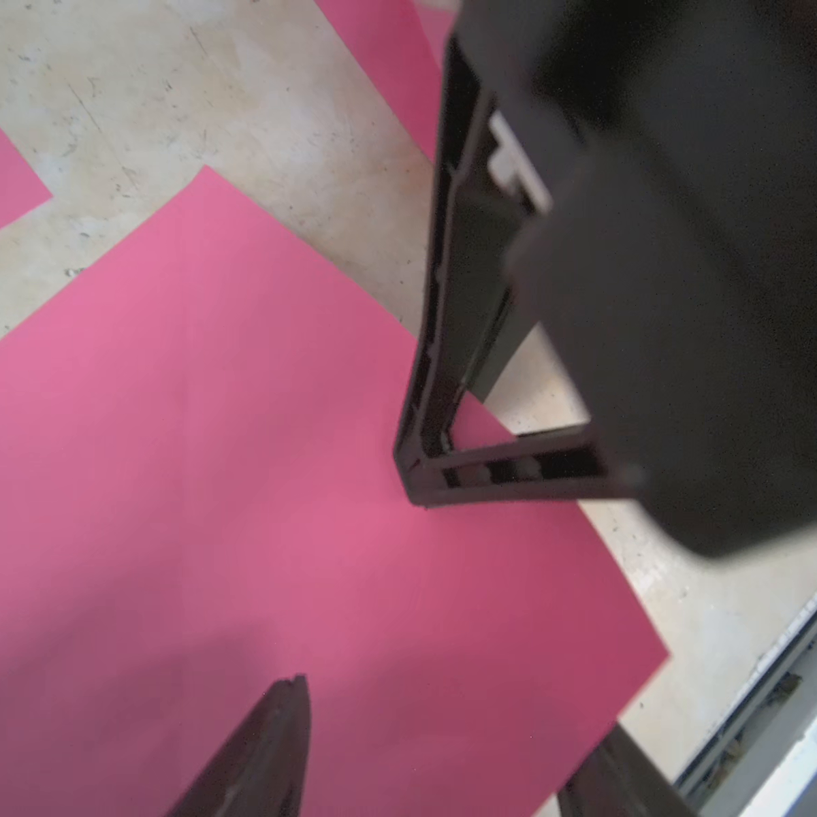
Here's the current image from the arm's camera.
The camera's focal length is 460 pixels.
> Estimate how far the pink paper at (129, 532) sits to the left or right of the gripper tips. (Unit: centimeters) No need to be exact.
Around 8 centimeters to the left.
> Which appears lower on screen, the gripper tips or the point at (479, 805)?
In the shot, the point at (479, 805) appears lower than the gripper tips.
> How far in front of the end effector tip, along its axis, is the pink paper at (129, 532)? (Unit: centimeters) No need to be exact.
I'd say 4 centimeters.
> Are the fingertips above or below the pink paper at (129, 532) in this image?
The fingertips appear below the pink paper at (129, 532) in the image.
